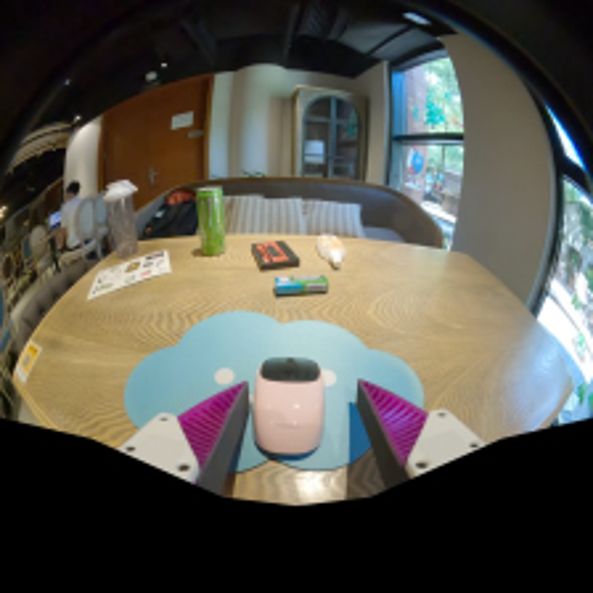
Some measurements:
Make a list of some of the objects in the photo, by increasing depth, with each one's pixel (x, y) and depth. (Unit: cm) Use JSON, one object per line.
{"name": "pink plastic device", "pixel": [289, 406], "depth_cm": 16.0}
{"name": "blue cloud-shaped placemat", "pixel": [223, 350], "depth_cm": 25.3}
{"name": "green battery pack", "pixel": [308, 284], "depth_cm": 35.7}
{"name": "green can", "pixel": [210, 202], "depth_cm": 42.7}
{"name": "clear plastic cup", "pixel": [120, 210], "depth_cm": 43.1}
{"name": "black and red box", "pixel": [273, 255], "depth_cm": 45.9}
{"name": "white printed paper", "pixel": [157, 263], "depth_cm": 46.0}
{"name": "white bottle", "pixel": [332, 250], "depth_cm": 47.9}
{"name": "striped cushion", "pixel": [250, 213], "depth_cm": 122.1}
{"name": "striped cushion", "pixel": [329, 218], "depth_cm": 124.0}
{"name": "gray sofa", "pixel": [390, 215], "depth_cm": 139.4}
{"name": "glass door cabinet", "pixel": [329, 125], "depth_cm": 202.9}
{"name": "white printed paper", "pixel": [183, 120], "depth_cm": 208.7}

